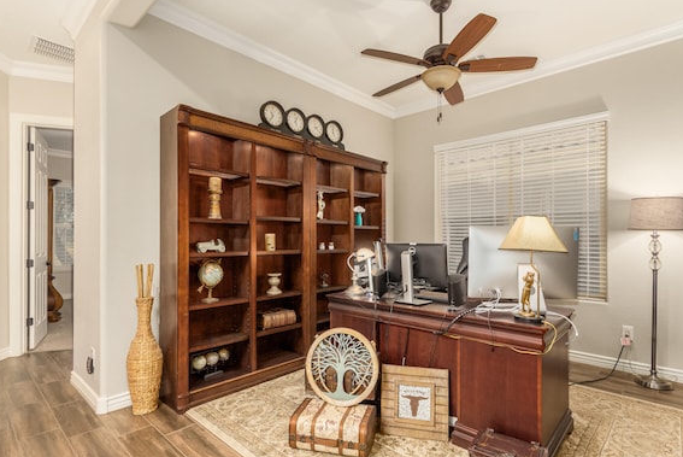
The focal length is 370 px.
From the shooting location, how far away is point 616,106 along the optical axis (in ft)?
11.1

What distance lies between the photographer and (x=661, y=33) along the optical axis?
3124 millimetres

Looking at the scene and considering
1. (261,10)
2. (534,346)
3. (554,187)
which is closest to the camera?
(534,346)

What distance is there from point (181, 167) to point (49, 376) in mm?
2246

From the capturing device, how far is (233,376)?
291 centimetres

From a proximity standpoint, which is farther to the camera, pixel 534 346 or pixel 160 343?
pixel 160 343

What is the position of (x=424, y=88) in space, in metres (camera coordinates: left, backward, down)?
(-1.00, -4.46, -1.68)

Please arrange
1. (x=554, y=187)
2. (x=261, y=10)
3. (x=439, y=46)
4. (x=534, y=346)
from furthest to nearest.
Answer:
(x=554, y=187) → (x=261, y=10) → (x=439, y=46) → (x=534, y=346)

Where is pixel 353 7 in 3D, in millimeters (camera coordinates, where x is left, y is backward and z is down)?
(-99, -2934, -1725)

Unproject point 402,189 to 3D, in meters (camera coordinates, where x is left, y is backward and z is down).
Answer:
(-0.84, -5.03, -0.52)

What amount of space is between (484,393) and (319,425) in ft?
3.09

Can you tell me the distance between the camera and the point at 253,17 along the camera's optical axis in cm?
308

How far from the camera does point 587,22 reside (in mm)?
3081

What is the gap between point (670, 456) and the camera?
6.51 feet

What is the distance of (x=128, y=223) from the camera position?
269cm

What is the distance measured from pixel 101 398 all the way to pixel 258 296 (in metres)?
1.29

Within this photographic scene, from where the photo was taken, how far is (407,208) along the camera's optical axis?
497cm

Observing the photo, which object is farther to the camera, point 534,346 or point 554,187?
point 554,187

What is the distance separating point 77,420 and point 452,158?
4.28 metres

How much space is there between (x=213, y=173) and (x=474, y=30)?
210 cm

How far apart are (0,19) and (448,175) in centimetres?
442

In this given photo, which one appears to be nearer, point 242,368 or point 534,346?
point 534,346

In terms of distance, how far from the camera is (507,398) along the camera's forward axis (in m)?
1.95
